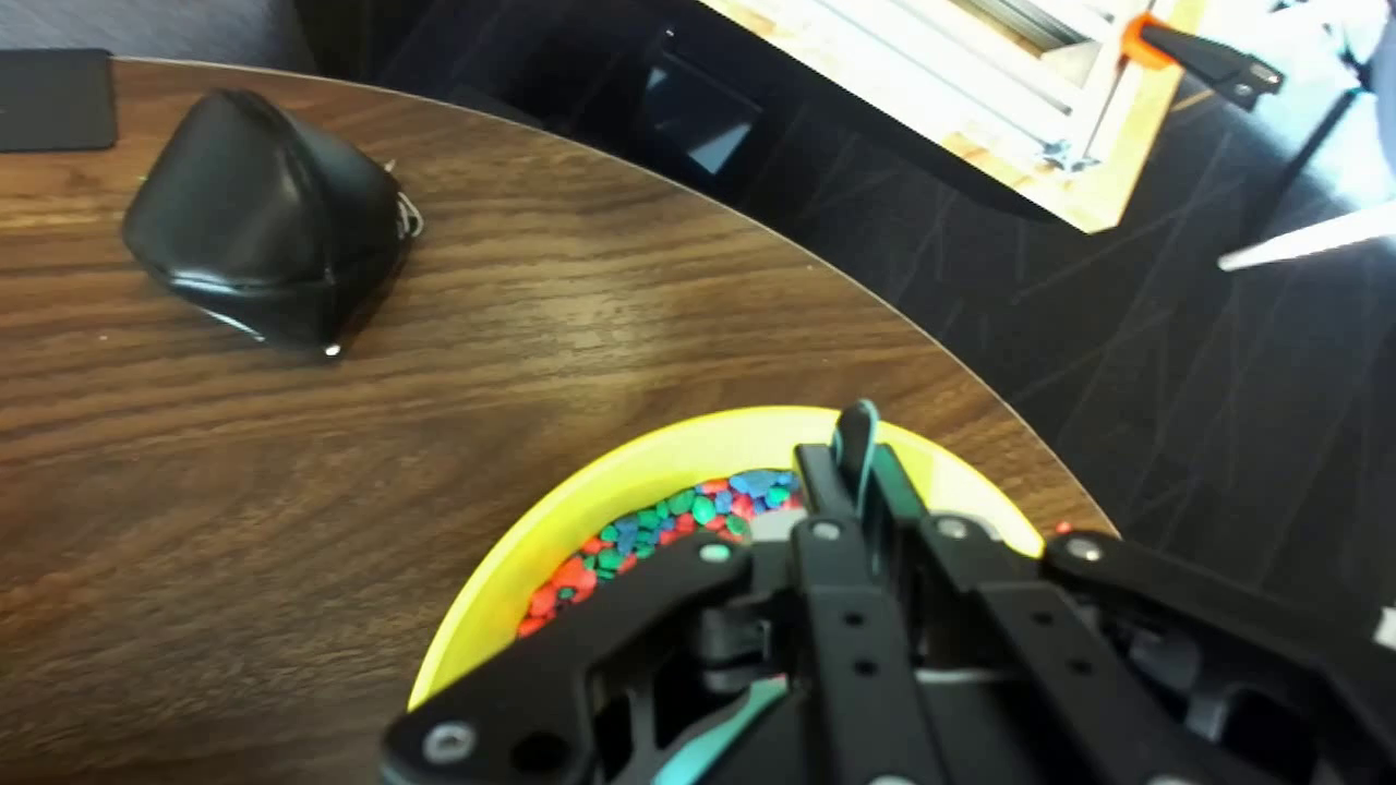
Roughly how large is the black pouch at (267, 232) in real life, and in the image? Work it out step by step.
Real size ≈ 5.1 cm
Endpoints: (219, 320), (324, 131)
Size in pixels = √((324 − 219)² + (320 − 131)²) = 216 px
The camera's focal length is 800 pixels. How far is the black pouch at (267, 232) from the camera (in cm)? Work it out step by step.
Depth = focal length × real size / size in pixels = 800 × 5.1 / 216 = 18.9 cm
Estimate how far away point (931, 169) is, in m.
0.639
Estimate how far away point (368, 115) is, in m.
0.234
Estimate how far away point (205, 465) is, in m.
0.223
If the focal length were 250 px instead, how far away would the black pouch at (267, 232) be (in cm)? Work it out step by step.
Depth = focal length × real size / size in pixels = 250 × 5.1 / 216 = 5.9 cm
